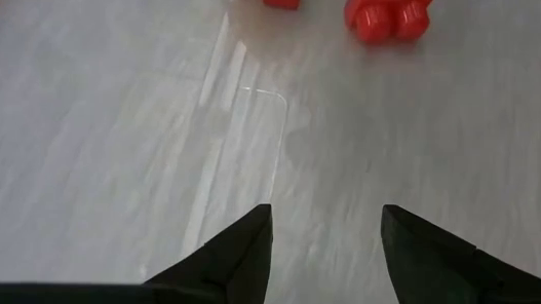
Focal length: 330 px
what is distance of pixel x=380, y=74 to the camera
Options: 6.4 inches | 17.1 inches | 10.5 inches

10.5 inches

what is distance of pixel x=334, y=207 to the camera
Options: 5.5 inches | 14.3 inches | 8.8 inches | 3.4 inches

8.8 inches

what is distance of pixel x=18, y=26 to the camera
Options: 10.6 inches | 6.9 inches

10.6 inches

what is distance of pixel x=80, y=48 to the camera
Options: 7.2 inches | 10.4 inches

10.4 inches

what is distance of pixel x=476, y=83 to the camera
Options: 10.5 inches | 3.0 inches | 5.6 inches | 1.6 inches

10.5 inches

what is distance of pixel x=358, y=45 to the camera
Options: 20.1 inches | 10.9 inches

10.9 inches

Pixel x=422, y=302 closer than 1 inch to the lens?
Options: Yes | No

No

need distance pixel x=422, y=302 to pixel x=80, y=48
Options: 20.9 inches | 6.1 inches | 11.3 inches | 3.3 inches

11.3 inches

